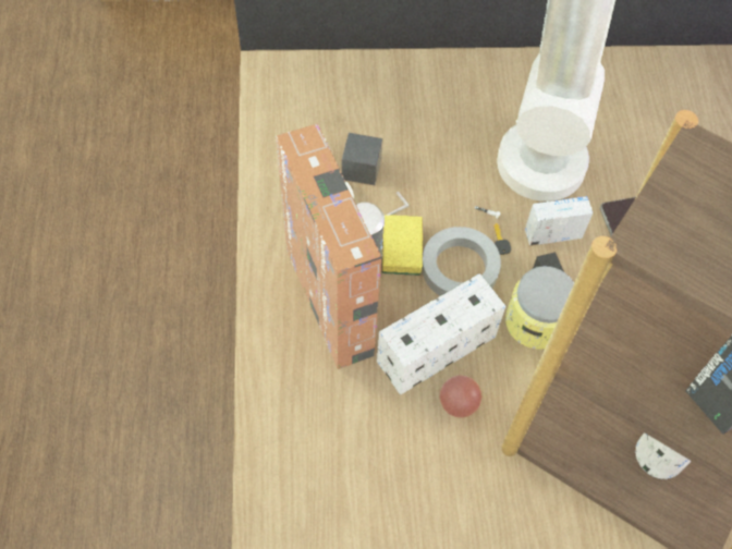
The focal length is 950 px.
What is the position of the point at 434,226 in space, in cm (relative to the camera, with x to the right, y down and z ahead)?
(10.4, -7.4, 143.8)

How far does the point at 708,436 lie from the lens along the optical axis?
3.261ft

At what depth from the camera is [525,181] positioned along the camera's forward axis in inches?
56.69

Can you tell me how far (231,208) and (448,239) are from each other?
1055mm

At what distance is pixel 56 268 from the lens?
225.1 cm

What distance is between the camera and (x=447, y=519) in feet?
3.998

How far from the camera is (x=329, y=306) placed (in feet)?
3.959

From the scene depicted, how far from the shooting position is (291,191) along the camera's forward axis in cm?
119.4

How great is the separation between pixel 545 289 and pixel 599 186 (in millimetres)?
285

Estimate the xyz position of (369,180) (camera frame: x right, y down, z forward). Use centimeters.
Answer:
(0.6, -14.5, 146.0)

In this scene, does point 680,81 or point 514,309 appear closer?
point 514,309

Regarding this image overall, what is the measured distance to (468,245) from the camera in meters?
1.414

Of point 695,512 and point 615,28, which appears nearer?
point 695,512

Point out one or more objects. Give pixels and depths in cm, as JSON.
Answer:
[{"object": "sponge", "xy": [402, 245], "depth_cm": 138.8}, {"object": "box", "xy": [558, 220], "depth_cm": 137.2}, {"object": "block", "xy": [362, 158], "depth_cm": 143.0}]

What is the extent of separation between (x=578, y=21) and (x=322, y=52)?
0.551 m

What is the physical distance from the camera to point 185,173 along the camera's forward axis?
2.393m

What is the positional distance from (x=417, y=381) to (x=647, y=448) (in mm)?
316
